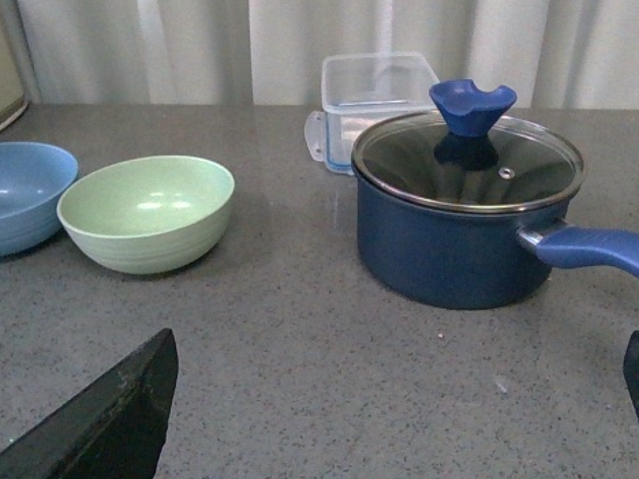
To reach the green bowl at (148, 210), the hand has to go left.
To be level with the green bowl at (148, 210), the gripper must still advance 35 cm.
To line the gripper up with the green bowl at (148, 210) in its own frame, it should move 19 cm left and 17 cm down.
